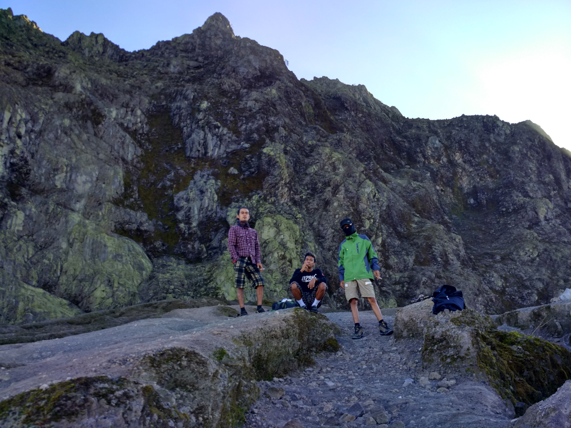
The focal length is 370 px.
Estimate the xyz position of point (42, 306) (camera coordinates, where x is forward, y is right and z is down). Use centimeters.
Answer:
(2181, -1438, 551)

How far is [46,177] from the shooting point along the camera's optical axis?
29031 millimetres

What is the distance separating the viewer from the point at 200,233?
33.9 metres

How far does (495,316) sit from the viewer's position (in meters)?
13.5

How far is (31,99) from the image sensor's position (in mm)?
31312

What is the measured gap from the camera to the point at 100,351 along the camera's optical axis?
16.8 feet

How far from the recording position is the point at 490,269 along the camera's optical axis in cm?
4225

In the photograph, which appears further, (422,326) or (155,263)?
(155,263)

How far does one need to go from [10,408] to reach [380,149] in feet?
184

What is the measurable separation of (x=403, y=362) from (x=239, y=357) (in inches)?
139

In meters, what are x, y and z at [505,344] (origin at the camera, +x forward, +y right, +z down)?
(7.07, 4.22, 2.50)

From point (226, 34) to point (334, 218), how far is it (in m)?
34.1

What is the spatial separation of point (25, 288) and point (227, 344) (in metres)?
22.7

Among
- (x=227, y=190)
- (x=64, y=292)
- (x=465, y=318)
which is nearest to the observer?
(x=465, y=318)

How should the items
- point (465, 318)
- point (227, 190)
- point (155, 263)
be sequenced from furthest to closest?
point (227, 190) > point (155, 263) > point (465, 318)

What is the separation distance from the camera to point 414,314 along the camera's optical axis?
8.17 m

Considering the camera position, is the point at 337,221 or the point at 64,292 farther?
the point at 337,221

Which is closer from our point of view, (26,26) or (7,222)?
(7,222)

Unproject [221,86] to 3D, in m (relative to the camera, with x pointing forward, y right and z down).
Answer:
(45.78, -8.01, -15.83)

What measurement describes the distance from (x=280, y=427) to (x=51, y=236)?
27.7 metres

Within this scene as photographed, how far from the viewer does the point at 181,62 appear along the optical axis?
48.8 meters

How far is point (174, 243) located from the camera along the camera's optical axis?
108 ft

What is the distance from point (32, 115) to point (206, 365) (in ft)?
113
